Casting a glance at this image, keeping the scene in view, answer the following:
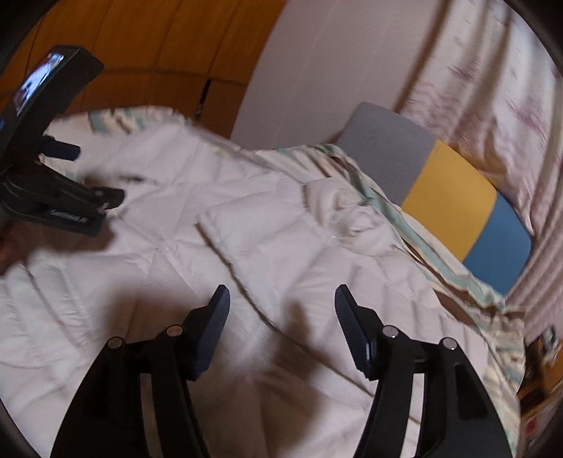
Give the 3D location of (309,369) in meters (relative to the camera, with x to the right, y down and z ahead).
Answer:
(0.019, 0.092, 0.128)

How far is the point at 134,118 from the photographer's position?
1.489 ft

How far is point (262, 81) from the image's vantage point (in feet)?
4.37

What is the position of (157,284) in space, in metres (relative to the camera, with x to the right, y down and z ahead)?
(-0.085, 0.033, 0.129)

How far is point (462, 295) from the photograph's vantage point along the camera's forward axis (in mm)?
603

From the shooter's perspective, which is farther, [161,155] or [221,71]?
[221,71]

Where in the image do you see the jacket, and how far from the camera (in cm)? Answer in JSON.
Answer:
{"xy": [281, 229], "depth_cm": 23.8}

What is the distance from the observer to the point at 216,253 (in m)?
0.17

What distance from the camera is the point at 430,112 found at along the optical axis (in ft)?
2.57

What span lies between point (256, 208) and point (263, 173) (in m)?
0.13

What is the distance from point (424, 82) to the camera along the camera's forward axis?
2.329ft

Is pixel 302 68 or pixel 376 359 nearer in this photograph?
pixel 376 359

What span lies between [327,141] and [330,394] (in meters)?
1.33

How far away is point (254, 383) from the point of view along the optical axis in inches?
4.30

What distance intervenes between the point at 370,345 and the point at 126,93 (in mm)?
1357

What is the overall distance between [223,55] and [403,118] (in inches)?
45.93

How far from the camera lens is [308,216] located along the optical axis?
293 millimetres

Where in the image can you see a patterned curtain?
[492,88]

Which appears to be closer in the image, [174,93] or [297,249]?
[297,249]
